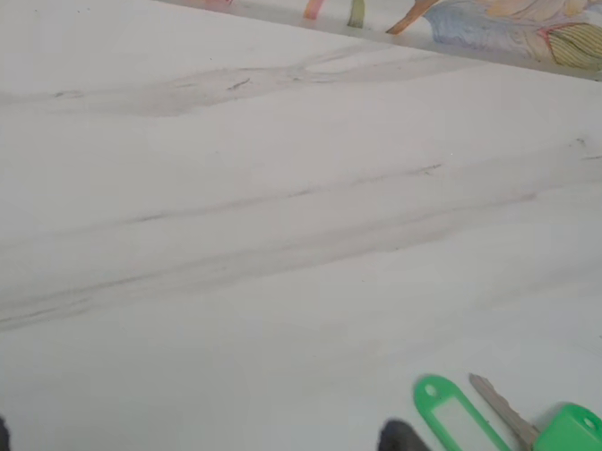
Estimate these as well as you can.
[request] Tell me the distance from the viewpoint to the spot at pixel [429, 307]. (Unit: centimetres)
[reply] 32.5cm
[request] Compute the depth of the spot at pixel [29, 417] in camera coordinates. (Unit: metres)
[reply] 0.235m
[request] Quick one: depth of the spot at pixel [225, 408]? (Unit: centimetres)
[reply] 26.2cm
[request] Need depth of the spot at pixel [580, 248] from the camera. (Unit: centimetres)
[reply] 38.1cm
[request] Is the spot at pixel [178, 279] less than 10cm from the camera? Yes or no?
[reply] No
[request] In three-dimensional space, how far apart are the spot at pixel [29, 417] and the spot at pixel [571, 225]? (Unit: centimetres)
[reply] 31.2cm
